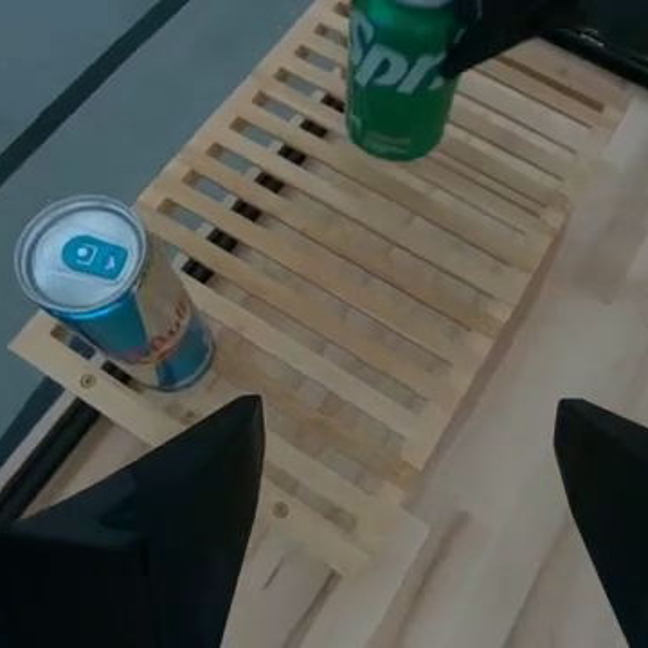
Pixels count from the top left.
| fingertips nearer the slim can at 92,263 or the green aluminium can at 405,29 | slim can |
